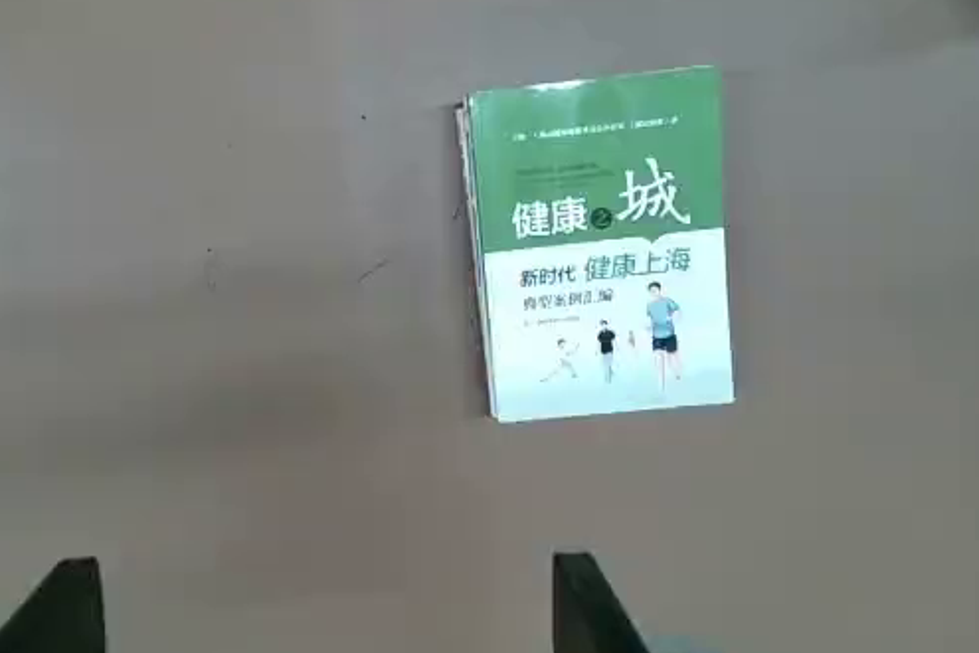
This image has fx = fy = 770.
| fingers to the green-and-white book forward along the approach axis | 39.4 centimetres |
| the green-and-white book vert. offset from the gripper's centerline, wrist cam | 6.8 centimetres up |
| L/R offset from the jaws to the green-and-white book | 16.2 centimetres to the right |
